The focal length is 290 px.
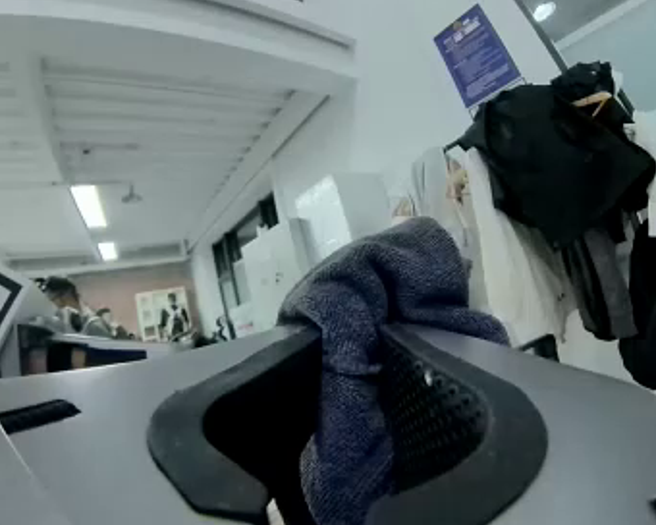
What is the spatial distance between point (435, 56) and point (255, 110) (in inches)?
61.65

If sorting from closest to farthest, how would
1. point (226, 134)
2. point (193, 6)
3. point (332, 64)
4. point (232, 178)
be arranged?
point (193, 6)
point (332, 64)
point (226, 134)
point (232, 178)

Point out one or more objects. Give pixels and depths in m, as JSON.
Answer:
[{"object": "cloth", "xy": [386, 290], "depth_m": 0.108}]

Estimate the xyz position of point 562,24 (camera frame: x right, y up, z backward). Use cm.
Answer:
(121.8, 114.7, -88.7)

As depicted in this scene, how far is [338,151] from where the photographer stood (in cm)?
191.2

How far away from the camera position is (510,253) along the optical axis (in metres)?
0.807

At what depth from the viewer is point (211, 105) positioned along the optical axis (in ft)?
6.434

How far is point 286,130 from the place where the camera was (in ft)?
7.480

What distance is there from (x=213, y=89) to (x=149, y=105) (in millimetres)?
504

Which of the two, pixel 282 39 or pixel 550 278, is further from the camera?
pixel 282 39

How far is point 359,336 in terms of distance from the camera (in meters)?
0.107

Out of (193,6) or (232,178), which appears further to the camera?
(232,178)

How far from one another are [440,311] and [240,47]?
159.7 centimetres

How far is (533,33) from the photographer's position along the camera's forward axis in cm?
77.1

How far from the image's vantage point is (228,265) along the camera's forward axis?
483.8 cm

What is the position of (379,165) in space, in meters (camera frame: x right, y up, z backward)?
(0.304, 0.571, -1.641)

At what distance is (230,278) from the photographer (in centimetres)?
486.2

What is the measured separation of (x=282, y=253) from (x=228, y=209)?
2.271 meters
